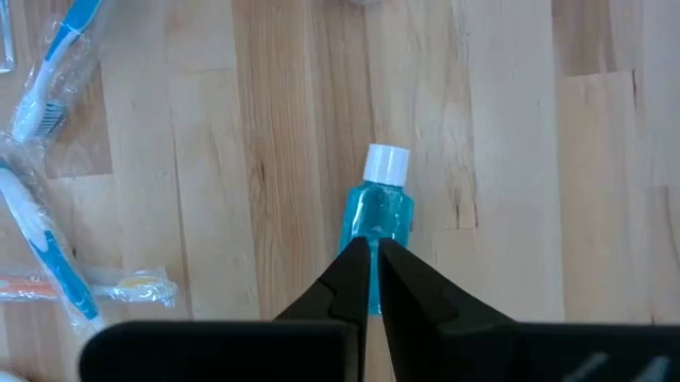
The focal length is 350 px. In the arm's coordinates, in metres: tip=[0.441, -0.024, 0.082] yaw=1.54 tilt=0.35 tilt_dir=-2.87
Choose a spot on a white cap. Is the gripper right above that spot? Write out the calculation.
White cap: pixel (386, 169)
Spot straight below the gripper: (374, 224)
Gap right in the image ≈ 0.006 m
Gap up in the image ≈ 0.028 m
Image right, in the arm's axes = (cos(yaw), sin(yaw)) = (cos(1.54), sin(1.54)) = (0.031, 1.000)
Image up, in the arm's axes = (-sin(yaw), cos(yaw)) = (-1.000, 0.031)
Move = gap right × image right + gap up × image up = 0.006 × (0.031, 1.000) + 0.028 × (-1.000, 0.031) = (-0.028, 0.007) m
Goal = tip + move = (0.441, -0.024) + (-0.028, 0.007) = (0.413, -0.017) m
Distance to move = √((-0.028)² + 0.007²) = 0.029 m
Lined up (within 0.02 m)? 0.029 ≥ 0.02, so no
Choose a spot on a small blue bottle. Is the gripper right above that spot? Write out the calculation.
Small blue bottle: pixel (378, 210)
Spot straight below the gripper: (374, 224)
Gap right in the image ≈ 0.002 m
Gap up in the image ≈ 0.007 m
Image right, in the arm's axes = (cos(yaw), sin(yaw)) = (cos(1.54), sin(1.54)) = (0.031, 1.000)
Image up, in the arm's axes = (-sin(yaw), cos(yaw)) = (-1.000, 0.031)
Move = gap right × image right + gap up × image up = 0.002 × (0.031, 1.000) + 0.007 × (-1.000, 0.031) = (-0.007, 0.002) m
Goal = tip + move = (0.441, -0.024) + (-0.007, 0.002) = (0.434, -0.022) m
Distance to move = √((-0.007)² + 0.002²) = 0.007 m
Lined up (within 0.02 m)? 0.007 < 0.02, so yes
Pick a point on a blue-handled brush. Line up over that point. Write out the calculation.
Blue-handled brush: pixel (38, 117)
Spot straight below the gripper: (374, 224)
Gap right in the image ≈ -0.198 m
Gap up in the image ≈ 0.061 m
Image right, in the arm's axes = (cos(yaw), sin(yaw)) = (cos(1.54), sin(1.54)) = (0.031, 1.000)
Image up, in the arm's axes = (-sin(yaw), cos(yaw)) = (-1.000, 0.031)
Move = gap right × image right + gap up × image up = -0.198 × (0.031, 1.000) + 0.061 × (-1.000, 0.031) = (-0.067, -0.196) m
Goal = tip + move = (0.441, -0.024) + (-0.067, -0.196) = (0.374, -0.220) m
Distance to move = √((-0.067)² + (-0.196)²) = 0.207 m
Lined up before moving (within 0.02 m)? 0.207 ≥ 0.02, so no
